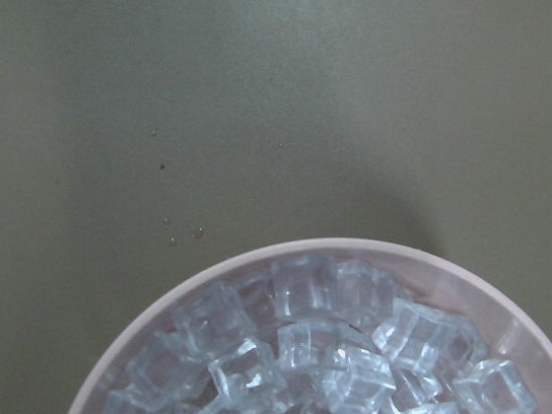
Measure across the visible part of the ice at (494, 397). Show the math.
Physical size ≈ 2.6 cm
Edge pixels: (471, 413), (521, 380)
Size in the image = sqrt((521 - 471)^2 + (413 - 380)^2) = 60 px
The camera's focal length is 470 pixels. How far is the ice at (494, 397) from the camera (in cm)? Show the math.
Depth = focal length * physical size / size in the image = 470 * 2.6 / 60 = 20.4 cm
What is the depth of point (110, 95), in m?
0.248
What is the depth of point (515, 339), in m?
0.184
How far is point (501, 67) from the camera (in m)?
0.266
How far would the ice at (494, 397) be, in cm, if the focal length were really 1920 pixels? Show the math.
Depth = focal length * physical size / size in the image = 1920 * 2.6 / 60 = 83.2 cm
